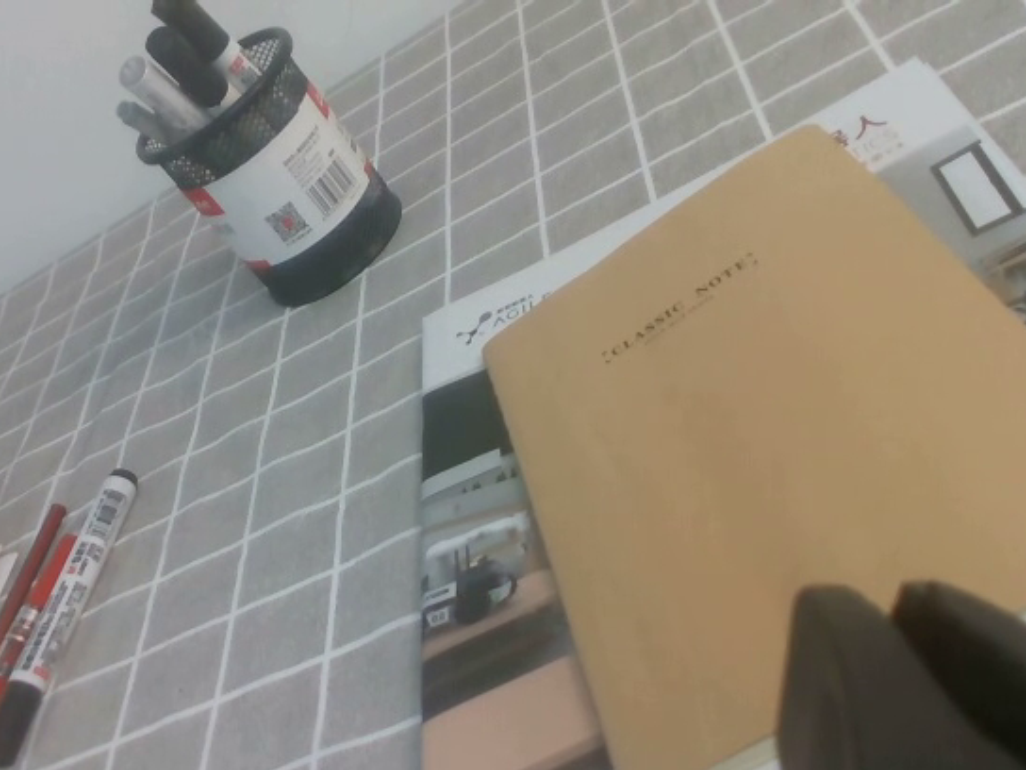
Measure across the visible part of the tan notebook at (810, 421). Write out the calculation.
True span ≈ 14.0 cm
Endpoints: (548, 558), (1015, 315)
Span in the image = sqrt((1015 - 548)^2 + (558 - 315)^2) = 526 px
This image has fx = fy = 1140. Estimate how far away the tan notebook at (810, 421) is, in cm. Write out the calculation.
Distance from the camera = focal length * true span / span in the image = 1140 * 14.0 / 526 = 30.3 cm
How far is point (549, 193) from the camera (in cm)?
50.8
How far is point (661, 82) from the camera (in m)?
0.514
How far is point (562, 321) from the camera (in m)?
0.411
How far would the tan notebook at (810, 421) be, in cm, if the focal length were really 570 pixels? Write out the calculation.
Distance from the camera = focal length * true span / span in the image = 570 * 14.0 / 526 = 15.2 cm
